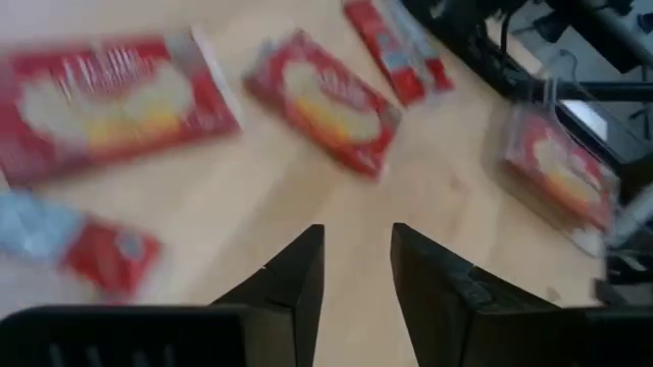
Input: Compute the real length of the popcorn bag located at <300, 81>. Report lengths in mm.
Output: Around 157 millimetres.
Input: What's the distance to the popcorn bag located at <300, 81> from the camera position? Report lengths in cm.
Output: Around 33.4 centimetres.
